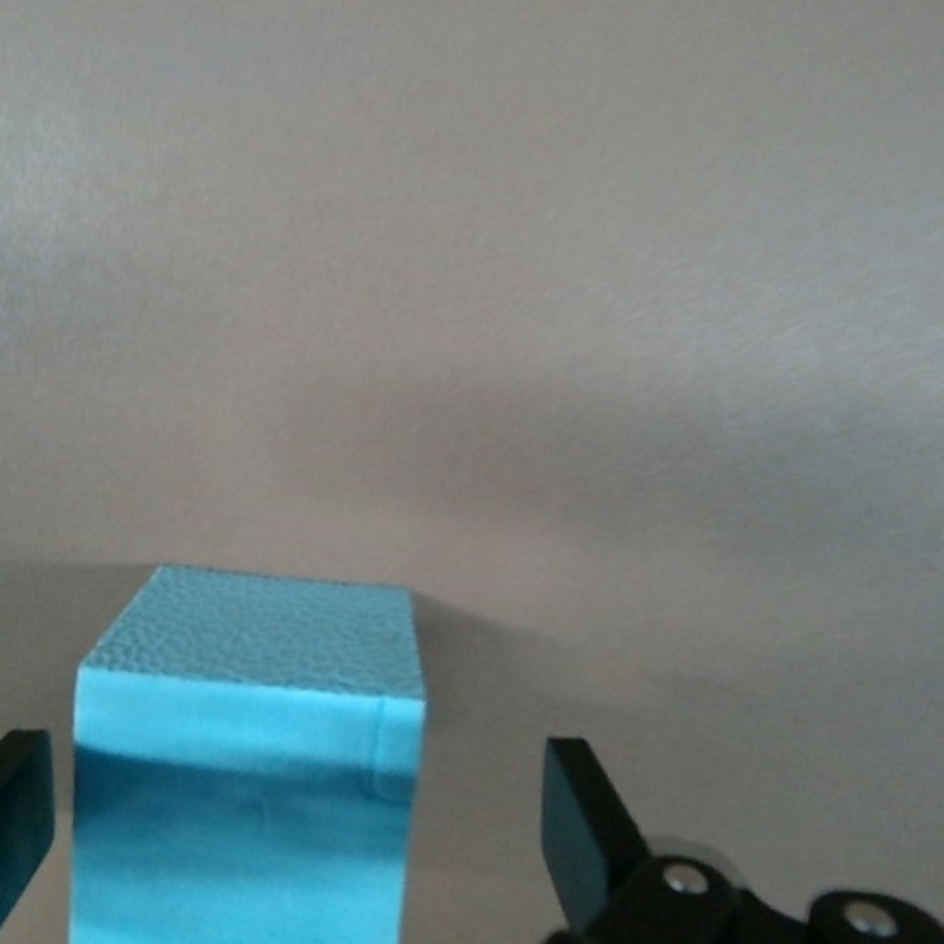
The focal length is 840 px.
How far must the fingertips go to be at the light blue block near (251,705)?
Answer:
35 millimeters.
